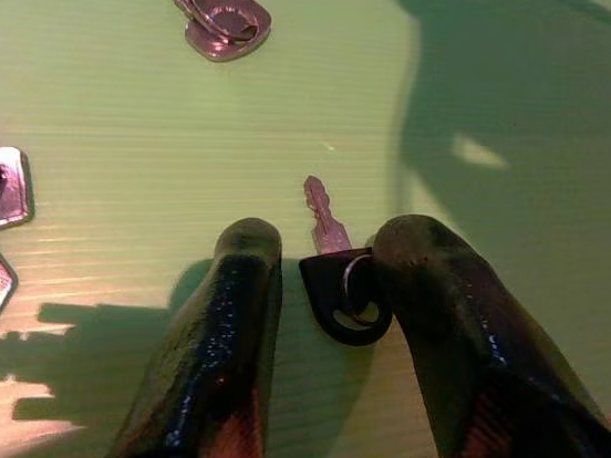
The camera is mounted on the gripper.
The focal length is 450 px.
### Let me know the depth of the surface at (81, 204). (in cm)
About 12cm

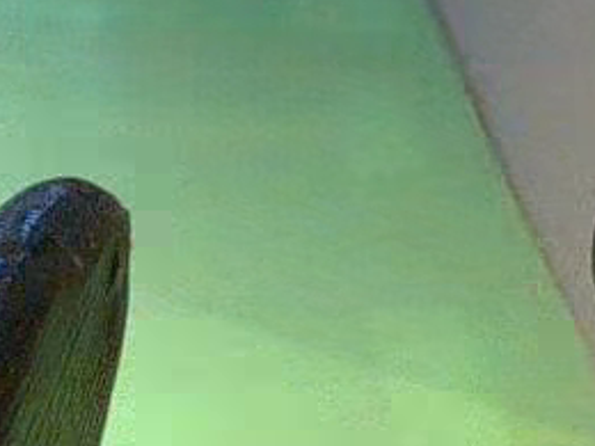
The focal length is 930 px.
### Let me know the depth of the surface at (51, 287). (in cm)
About 8cm

